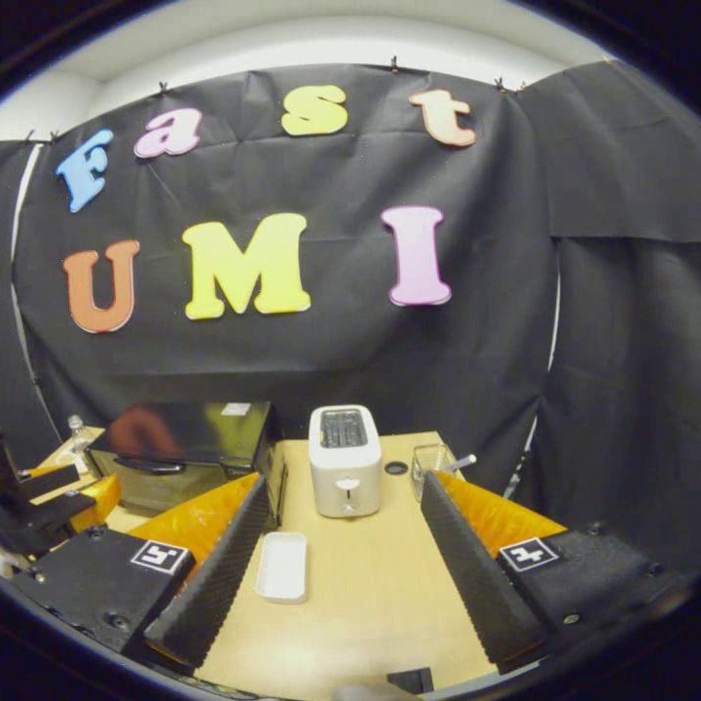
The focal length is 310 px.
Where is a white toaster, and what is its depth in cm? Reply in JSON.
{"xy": [344, 472], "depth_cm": 47.1}
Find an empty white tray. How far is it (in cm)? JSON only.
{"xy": [282, 567], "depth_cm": 38.3}
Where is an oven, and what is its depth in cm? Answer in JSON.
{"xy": [183, 450], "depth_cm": 45.0}
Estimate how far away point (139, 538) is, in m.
0.069
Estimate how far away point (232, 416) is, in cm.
57.4
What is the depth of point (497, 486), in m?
0.977
